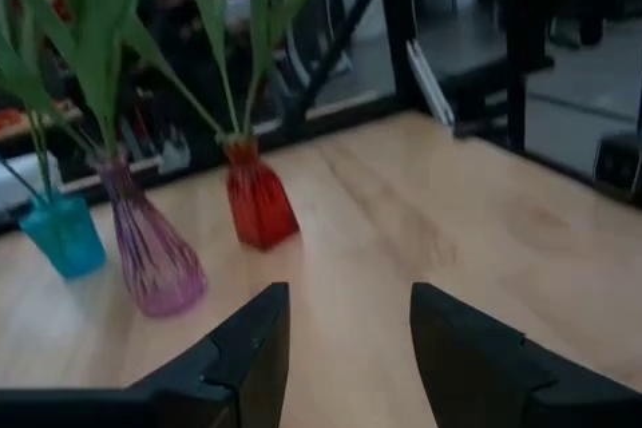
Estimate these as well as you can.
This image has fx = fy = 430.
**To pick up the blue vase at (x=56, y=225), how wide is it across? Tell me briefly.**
The blue vase at (x=56, y=225): about 2.5 inches.

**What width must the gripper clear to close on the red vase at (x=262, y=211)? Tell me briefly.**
2.1 inches wide.

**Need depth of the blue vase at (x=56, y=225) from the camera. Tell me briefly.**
18.7 inches from the camera.

